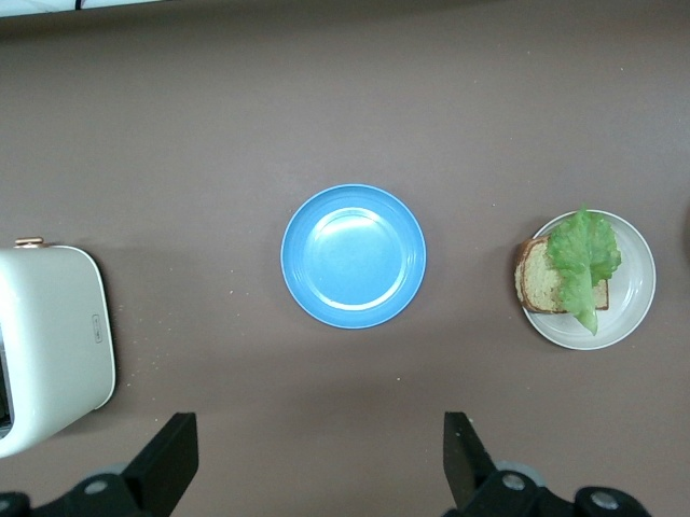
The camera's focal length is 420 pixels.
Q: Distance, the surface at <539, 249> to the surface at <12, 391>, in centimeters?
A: The surface at <12, 391> lies at a distance from the surface at <539, 249> of about 63.8 cm.
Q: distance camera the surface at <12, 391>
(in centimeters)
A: The range from the camera to the surface at <12, 391> is 42.9 cm.
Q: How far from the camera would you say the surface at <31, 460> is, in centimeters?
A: The surface at <31, 460> appears at a camera distance of 59.5 cm.
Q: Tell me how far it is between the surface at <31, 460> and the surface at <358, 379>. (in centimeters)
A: Straight-line distance, the surface at <31, 460> to the surface at <358, 379>: 48.3 cm.
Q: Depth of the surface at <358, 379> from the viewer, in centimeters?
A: In this image, the depth of the surface at <358, 379> is roughly 60.4 cm.
